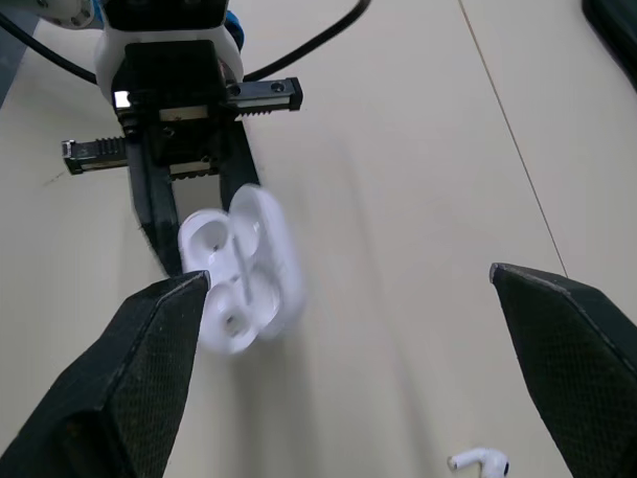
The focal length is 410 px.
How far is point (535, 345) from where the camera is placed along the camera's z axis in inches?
3.28

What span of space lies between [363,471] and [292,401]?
5.1cm

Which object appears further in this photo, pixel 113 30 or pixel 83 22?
pixel 83 22

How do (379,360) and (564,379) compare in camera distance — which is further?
(379,360)

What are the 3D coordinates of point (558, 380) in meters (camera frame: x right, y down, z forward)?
(0.045, 0.026, 0.075)

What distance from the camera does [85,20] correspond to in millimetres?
235

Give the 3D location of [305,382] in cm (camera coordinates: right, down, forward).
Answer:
(-0.7, 7.9, 22.5)

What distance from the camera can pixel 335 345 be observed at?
0.781ft

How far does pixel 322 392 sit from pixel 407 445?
0.055 m

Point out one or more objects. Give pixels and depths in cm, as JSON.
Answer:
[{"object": "earbud case", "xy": [239, 265], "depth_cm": 13.6}]

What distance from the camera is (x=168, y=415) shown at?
7.4 centimetres

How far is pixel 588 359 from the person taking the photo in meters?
0.066

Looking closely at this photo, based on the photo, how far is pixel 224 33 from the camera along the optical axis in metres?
0.166

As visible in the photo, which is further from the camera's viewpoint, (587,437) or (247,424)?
(247,424)

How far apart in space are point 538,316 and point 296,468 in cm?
16.8

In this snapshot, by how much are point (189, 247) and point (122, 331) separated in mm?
71

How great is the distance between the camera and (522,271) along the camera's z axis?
0.092 meters

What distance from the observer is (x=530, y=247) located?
1.010ft
